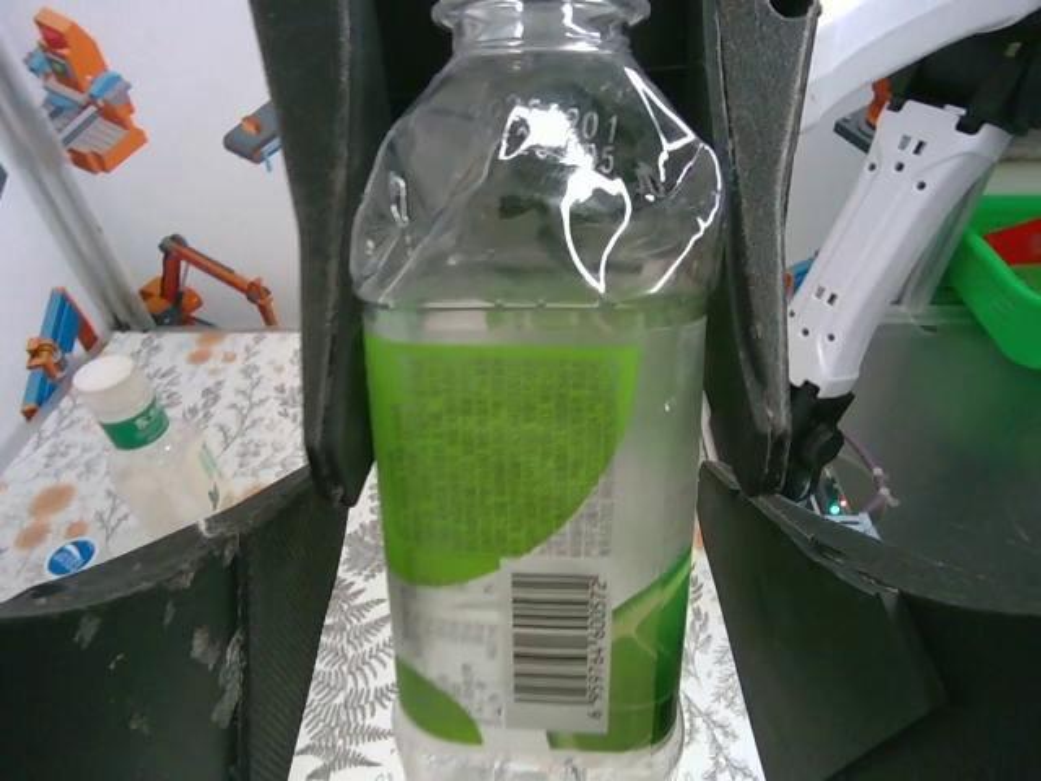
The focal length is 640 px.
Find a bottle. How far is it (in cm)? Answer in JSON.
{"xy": [537, 248], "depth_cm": 8.3}
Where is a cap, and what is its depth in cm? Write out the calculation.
Location: (114, 389)
Edges: (92, 361), (133, 415)
Apparent span = √((133 - 92)² + (415 - 361)²) = 68 px
Real span ≈ 4.5 cm
Depth = focal length · real span / apparent span = 640 · 4.5 / 68 = 42.4 cm
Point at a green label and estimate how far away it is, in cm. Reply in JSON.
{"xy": [135, 431], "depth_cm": 44.2}
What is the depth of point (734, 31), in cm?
10.1
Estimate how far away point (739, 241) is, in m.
0.092
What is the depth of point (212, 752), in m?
0.088
